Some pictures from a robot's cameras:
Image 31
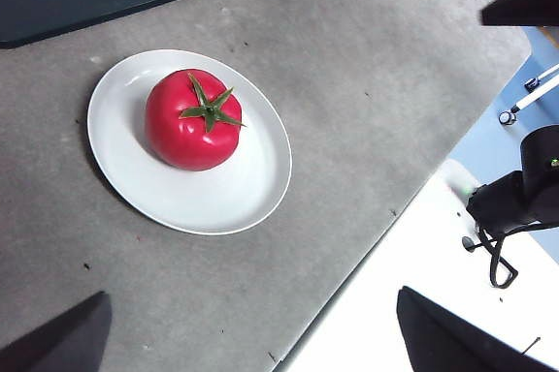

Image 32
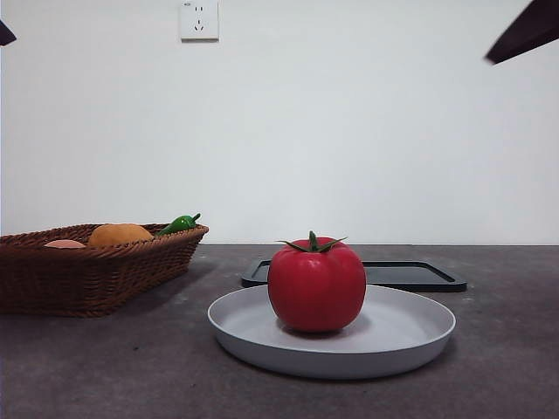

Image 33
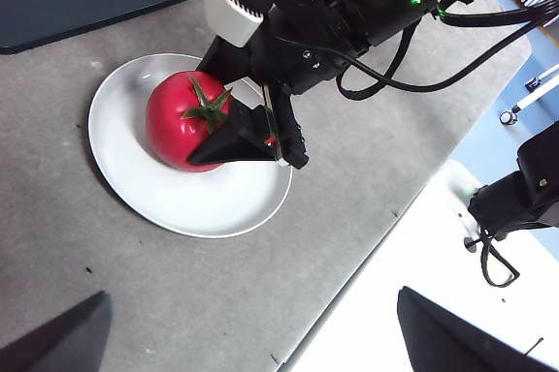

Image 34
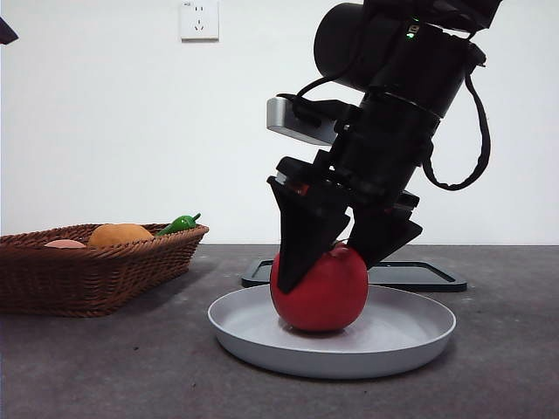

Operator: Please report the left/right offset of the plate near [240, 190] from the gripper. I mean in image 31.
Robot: 16 mm to the left
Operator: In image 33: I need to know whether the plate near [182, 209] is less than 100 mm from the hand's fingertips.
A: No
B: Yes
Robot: A
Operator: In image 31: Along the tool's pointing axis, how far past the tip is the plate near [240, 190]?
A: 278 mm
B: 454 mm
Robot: A
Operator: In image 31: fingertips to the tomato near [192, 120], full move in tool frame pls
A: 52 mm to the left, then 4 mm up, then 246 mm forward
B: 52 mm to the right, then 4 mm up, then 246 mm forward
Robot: A
